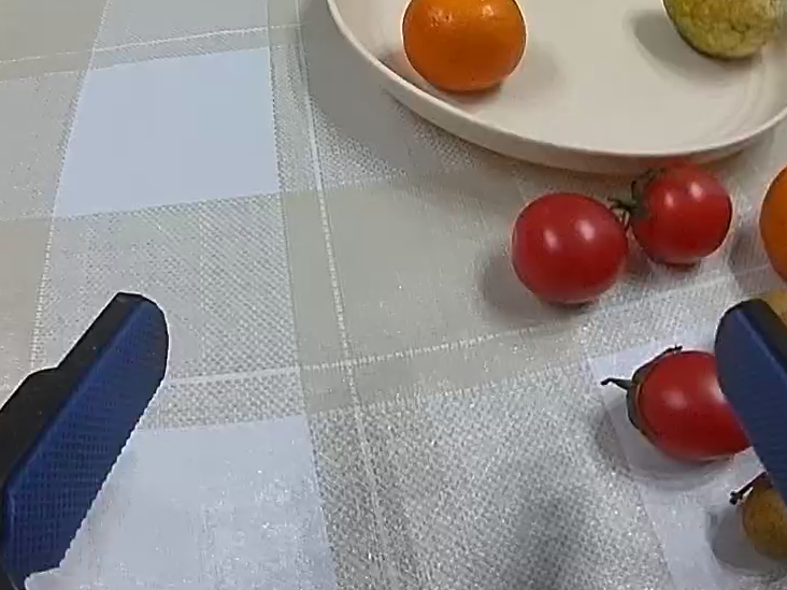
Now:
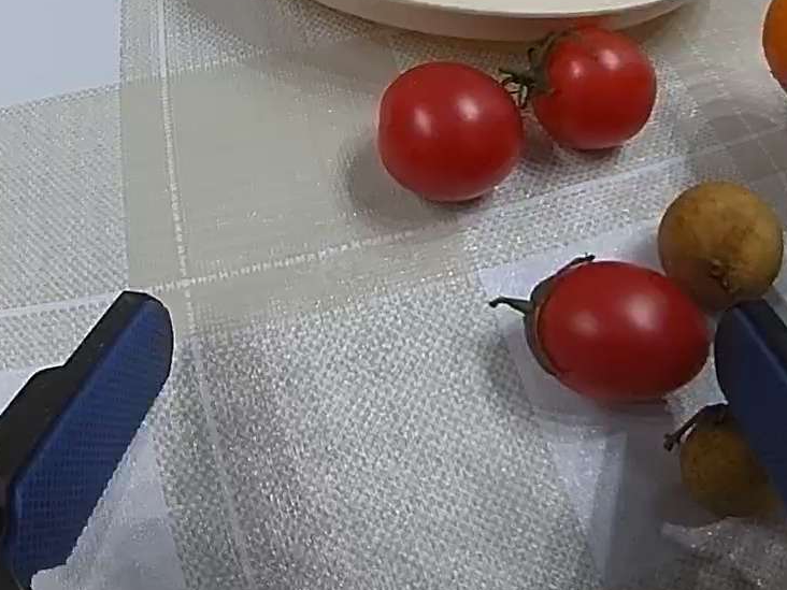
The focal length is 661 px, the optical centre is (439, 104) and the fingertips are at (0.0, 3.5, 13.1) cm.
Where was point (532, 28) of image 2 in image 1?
[635, 164]
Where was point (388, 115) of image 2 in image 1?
[522, 234]
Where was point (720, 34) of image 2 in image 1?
[783, 163]
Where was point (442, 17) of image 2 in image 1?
[560, 153]
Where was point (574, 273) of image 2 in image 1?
[666, 359]
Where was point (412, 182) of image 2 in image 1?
[538, 288]
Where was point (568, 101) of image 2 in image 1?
[662, 225]
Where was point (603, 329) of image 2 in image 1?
[688, 402]
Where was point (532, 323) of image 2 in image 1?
[633, 398]
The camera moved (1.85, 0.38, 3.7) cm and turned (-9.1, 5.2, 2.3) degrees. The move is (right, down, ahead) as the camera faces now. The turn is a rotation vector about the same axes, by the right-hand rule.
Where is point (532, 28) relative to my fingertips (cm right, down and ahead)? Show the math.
In image 1: (635, 164)
Lens distortion: too large to triangulate
Depth: about 16.1 cm
Right of the camera = (x - centre x) * depth / focal length = (532 - 439) * 16.1 / 661 = 2.3 cm
Down from the camera = (y - centre y) * depth / focal length = (28 - 104) * 16.1 / 661 = -1.9 cm
From the fingertips = (right, down, depth) - fingertips = (2.3, -1.9, 16.1) - (0.0, 3.5, 13.1) = (2.3, -5.4, 3.0) cm
Would the fingertips close on that exact spot? no
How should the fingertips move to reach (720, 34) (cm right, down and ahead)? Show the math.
In image 1: (783, 163)
Lens distortion: too large to triangulate
Depth: about 20.3 cm
Right of the camera: about 9.3 cm
Down from the camera: about -2.3 cm
From the fingertips = (right, down, depth) - fingertips = (9.3, -2.3, 20.3) - (0.0, 3.5, 13.1) = (9.3, -5.8, 7.2) cm
Would the fingertips close on that exact spot? no
